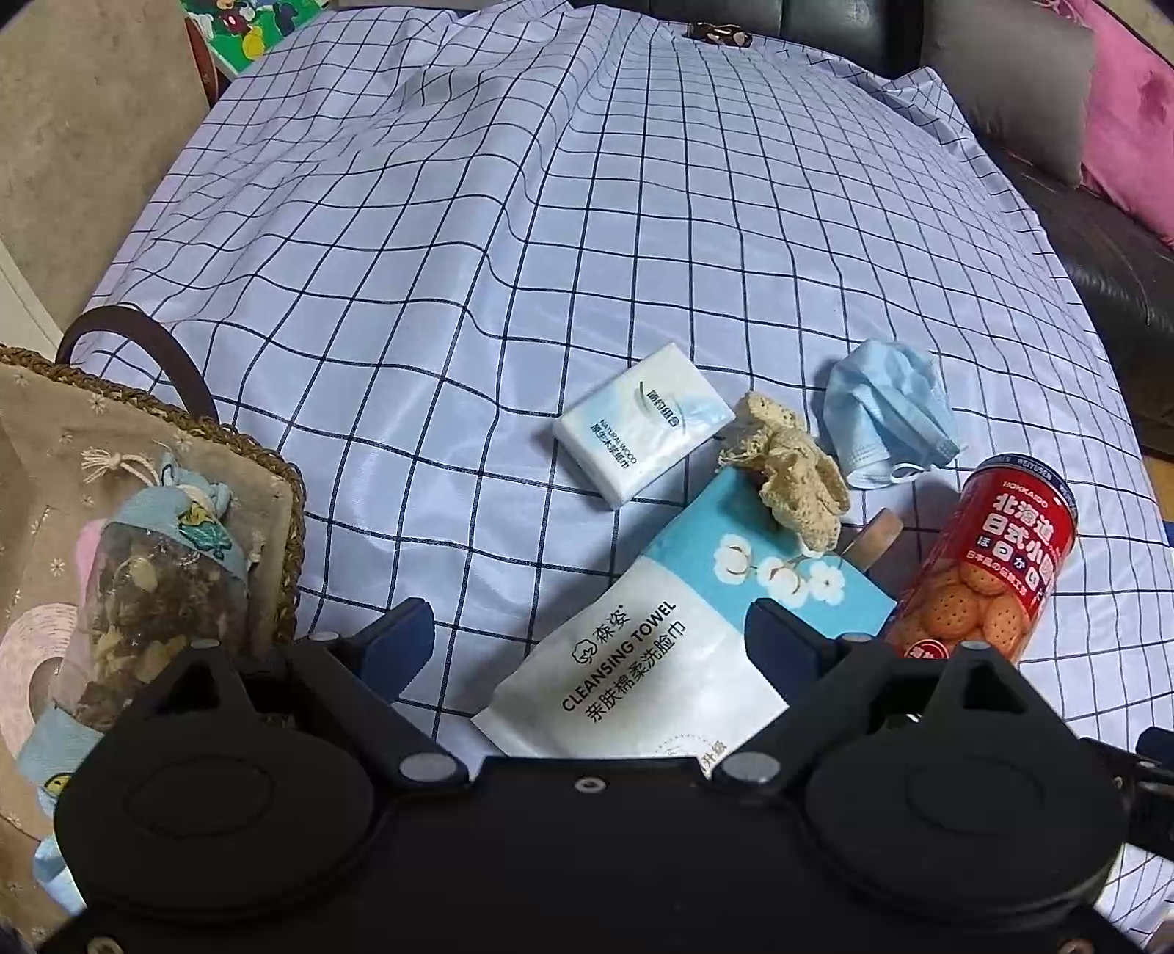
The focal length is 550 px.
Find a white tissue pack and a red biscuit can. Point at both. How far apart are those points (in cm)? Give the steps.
White tissue pack: at (643, 423), depth ≈ 25.3 cm
Red biscuit can: at (991, 558), depth ≈ 19.2 cm
Offset across the image ≈ 16.3 cm
Depth offset = 25.3 - 19.2 = 6.1 cm
Distance = sqrt(offset across the image^2 + depth offset^2) = sqrt(16.3^2 + 6.1^2) = 17.4 cm
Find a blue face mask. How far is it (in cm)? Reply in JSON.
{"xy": [888, 412], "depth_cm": 26.2}
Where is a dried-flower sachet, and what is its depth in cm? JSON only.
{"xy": [162, 558], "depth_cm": 12.6}
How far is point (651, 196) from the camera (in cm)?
34.6
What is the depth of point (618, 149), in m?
0.373
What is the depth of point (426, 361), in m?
0.250
